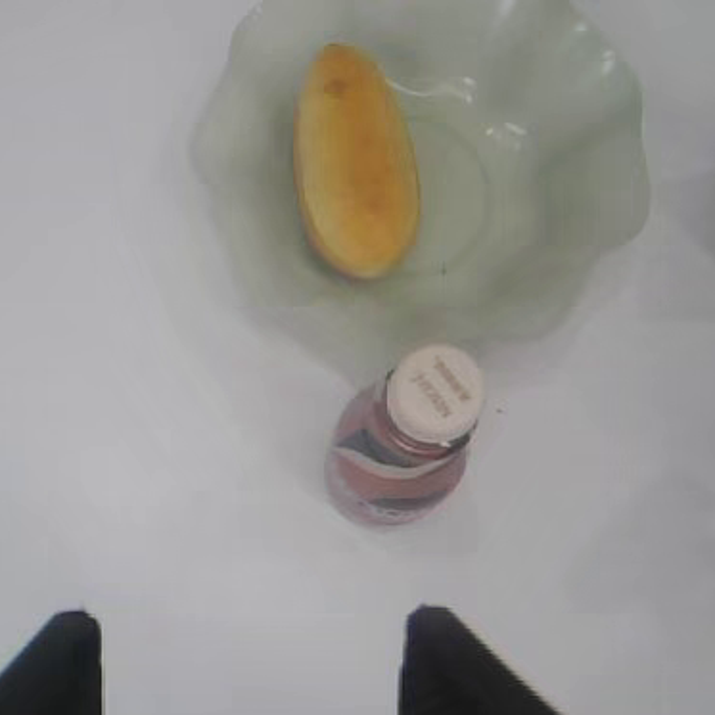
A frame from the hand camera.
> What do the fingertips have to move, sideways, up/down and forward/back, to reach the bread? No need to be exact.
Right 51 mm; up 29 mm; forward 359 mm
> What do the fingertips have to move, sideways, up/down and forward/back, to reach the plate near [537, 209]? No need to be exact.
Right 154 mm; up 1 mm; forward 403 mm
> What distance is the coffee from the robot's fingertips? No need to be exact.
220 mm
